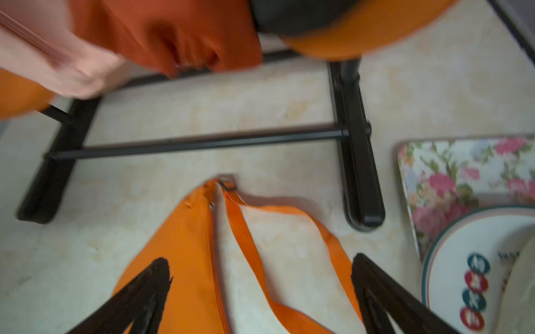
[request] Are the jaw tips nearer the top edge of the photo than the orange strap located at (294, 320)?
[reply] Yes.
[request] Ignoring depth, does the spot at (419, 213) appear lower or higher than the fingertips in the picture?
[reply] In the picture, the spot at (419, 213) appears higher than the fingertips.
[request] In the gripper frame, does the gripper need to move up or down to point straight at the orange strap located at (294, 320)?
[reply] For pointing at the orange strap located at (294, 320), the required vertical shift in the gripper's frame is down.
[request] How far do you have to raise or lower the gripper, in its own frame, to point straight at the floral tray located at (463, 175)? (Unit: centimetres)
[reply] For the arm to point straight at the floral tray located at (463, 175), its up/down shift in the tool frame is 2.7 cm down.
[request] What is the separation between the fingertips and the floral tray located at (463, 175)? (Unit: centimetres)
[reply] Around 27.3 cm to the floral tray located at (463, 175).
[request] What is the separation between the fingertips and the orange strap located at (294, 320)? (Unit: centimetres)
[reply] Around 16.8 cm to the orange strap located at (294, 320).
